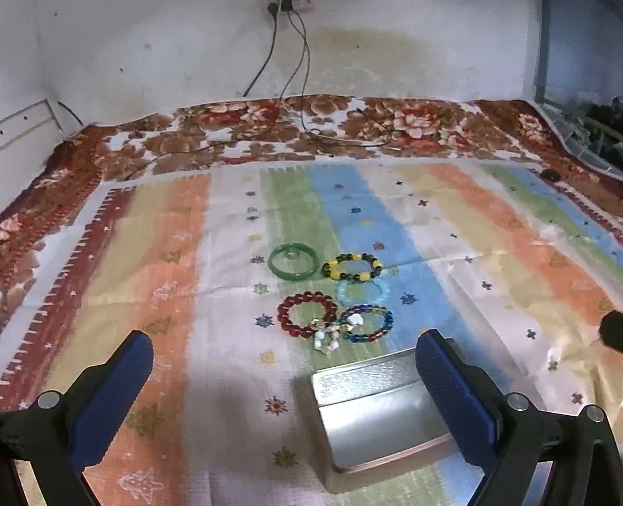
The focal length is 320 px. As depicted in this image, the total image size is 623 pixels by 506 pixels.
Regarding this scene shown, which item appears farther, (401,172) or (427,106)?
(427,106)

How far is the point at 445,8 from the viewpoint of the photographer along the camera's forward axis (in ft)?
3.062

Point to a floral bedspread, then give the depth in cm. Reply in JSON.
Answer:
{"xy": [331, 123], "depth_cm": 101.2}

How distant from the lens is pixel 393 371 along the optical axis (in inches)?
11.39

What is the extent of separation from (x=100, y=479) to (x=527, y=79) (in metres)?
1.879

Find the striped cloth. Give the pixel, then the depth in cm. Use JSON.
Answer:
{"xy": [184, 318], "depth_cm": 38.2}

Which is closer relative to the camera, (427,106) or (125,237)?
(125,237)

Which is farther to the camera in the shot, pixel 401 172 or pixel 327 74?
pixel 327 74

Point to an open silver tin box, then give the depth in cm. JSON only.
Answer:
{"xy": [376, 414], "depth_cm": 28.5}

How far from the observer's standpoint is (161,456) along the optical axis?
229 mm

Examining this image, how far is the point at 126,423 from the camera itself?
0.824ft

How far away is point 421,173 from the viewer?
769mm

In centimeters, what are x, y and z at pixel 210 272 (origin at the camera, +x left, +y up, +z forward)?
(14.7, -2.9, 45.6)

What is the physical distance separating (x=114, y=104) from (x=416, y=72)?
119.9cm

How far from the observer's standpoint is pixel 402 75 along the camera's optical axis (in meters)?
1.103

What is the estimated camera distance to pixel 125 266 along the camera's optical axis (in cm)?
45.8

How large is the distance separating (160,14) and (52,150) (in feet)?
2.086

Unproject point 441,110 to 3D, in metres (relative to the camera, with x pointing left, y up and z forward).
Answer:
(-0.479, 0.509, 1.023)

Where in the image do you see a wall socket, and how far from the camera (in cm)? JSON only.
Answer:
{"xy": [289, 0], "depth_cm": 82.9}

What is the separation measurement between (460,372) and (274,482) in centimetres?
22.6

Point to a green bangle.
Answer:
(294, 259)

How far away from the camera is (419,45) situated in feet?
3.387
